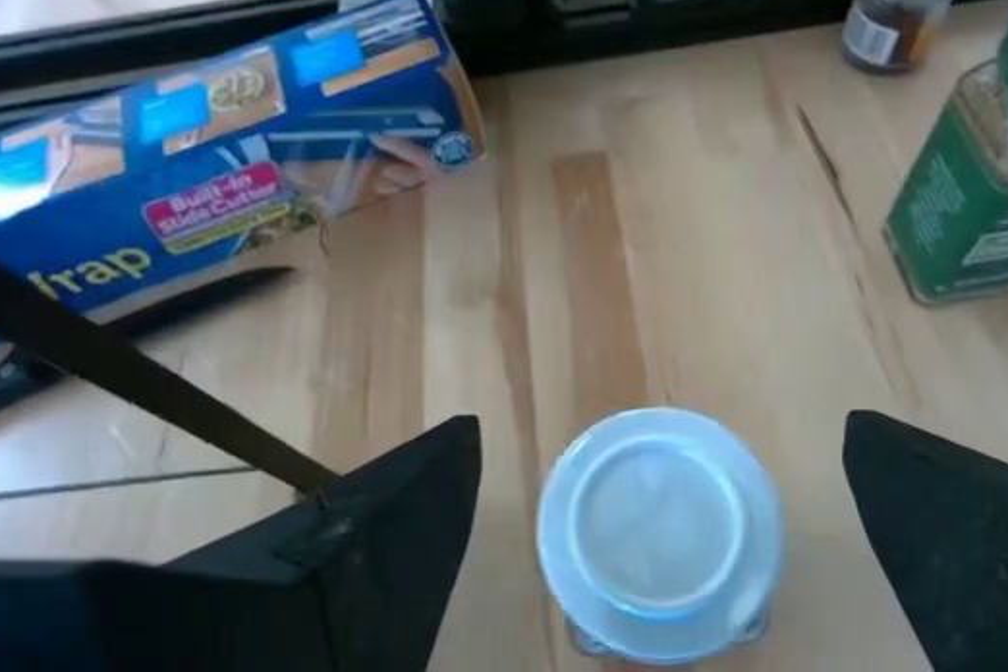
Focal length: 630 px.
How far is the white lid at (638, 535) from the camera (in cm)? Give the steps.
Real size ≈ 4.5 cm
Edge pixels: (537, 535), (783, 535)
Size in the image = 783 − 537 = 246 px
Distance from the camera = focal length × real size / size in the image = 630 × 4.5 / 246 = 11.5 cm
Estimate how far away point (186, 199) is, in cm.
25.3
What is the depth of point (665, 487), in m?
0.117
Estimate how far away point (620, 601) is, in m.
0.107
